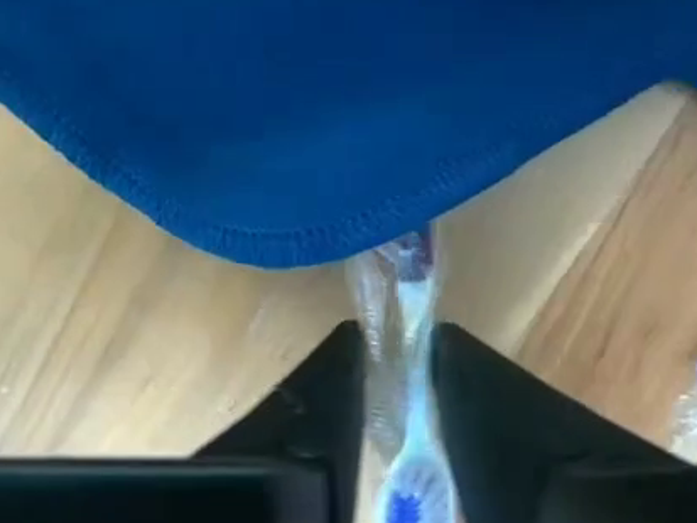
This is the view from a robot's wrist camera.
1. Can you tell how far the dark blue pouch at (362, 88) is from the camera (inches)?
3.4 in
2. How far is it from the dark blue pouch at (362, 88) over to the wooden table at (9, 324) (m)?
0.065 m
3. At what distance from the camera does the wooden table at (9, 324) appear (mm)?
82 mm
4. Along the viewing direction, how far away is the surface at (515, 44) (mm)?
85 mm
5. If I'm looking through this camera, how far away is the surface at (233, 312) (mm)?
86 mm
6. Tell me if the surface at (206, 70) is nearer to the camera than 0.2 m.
yes
